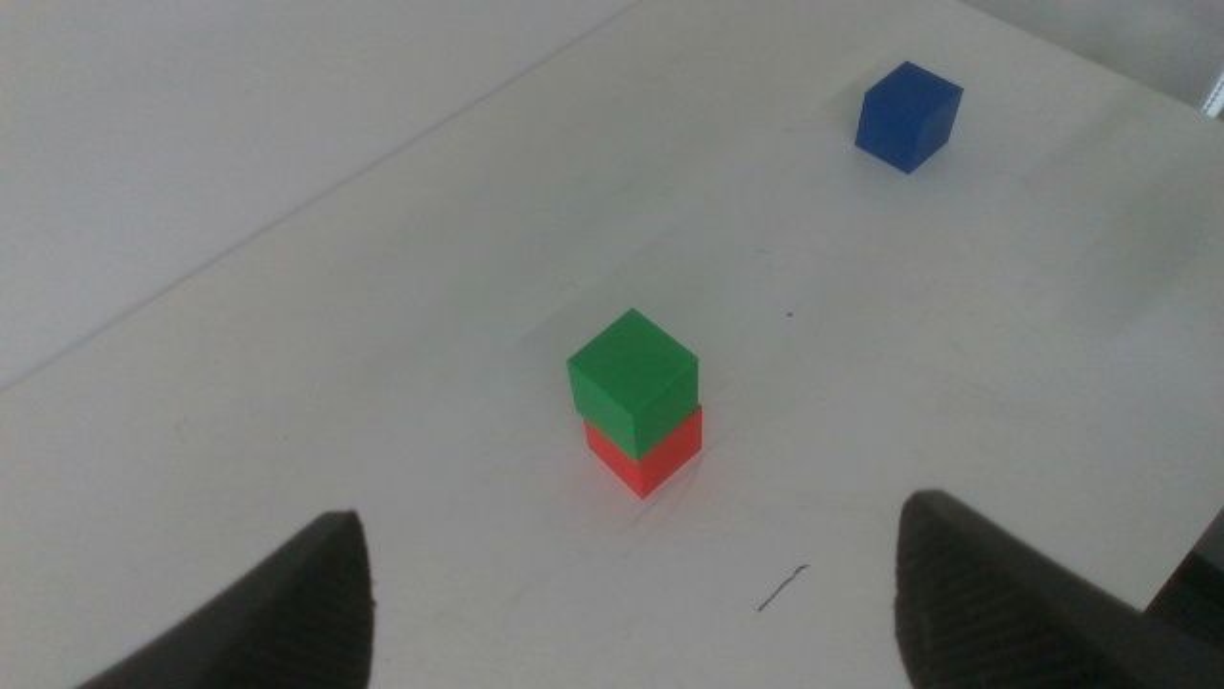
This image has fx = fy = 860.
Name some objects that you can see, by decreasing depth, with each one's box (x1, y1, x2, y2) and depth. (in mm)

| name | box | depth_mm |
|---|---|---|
| blue cube | [855, 61, 964, 174] | 634 |
| red cube | [583, 406, 702, 498] | 499 |
| green cube | [568, 310, 698, 459] | 450 |

